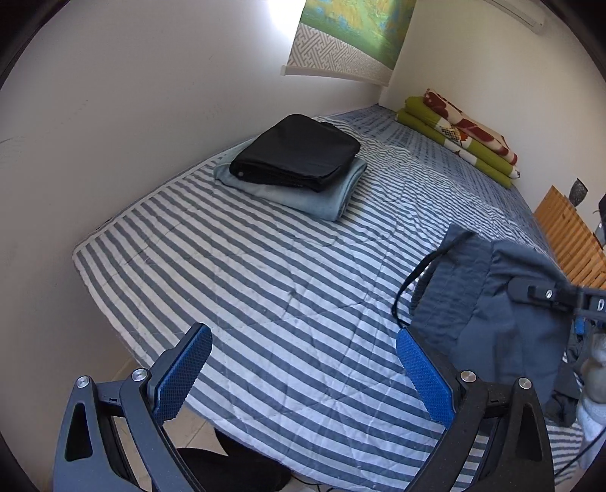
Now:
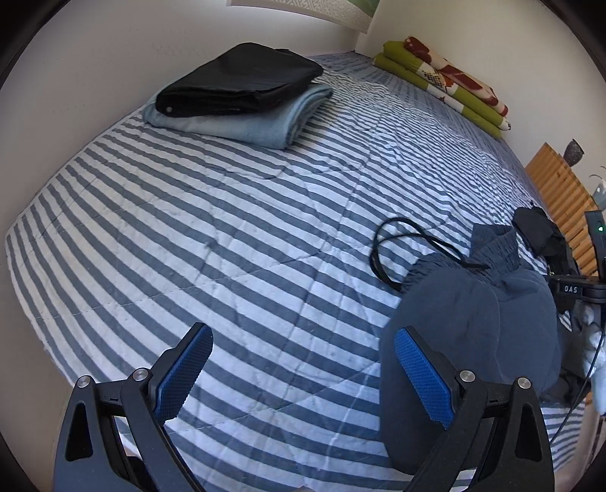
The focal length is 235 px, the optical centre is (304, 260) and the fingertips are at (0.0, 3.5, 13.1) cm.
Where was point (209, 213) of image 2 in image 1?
[287, 269]
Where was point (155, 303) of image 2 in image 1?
[253, 329]
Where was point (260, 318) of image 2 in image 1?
[327, 341]
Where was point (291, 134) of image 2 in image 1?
[341, 211]
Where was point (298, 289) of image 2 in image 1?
[350, 324]
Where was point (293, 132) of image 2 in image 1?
[343, 208]
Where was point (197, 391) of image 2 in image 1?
[284, 387]
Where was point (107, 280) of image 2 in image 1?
[209, 310]
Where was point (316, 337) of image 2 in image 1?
[362, 355]
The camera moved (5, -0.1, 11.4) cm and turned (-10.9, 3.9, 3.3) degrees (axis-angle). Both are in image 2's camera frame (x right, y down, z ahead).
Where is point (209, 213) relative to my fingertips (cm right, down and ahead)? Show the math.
Same point in image 1: (287, 269)
Lens distortion: too large to triangulate
Depth by eye ≈ 22.9 cm
Right of the camera ≈ -10.0 cm
Down from the camera ≈ -4.9 cm
Offset = (right, down, depth) - fingertips = (-10.0, -4.9, 22.9) - (0.0, 3.5, 13.1) = (-10.0, -8.4, 9.8) cm
Between the fingers? no
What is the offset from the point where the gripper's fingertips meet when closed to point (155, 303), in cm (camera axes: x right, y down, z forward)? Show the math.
Same point in image 1: (253, 329)
Lens distortion: too large to triangulate
Depth by eye ≈ 17.0 cm
Right of the camera ≈ -12.8 cm
Down from the camera ≈ 3.7 cm
Offset = (right, down, depth) - fingertips = (-12.8, 3.7, 17.0) - (0.0, 3.5, 13.1) = (-12.8, 0.2, 3.9) cm
Between the fingers? no
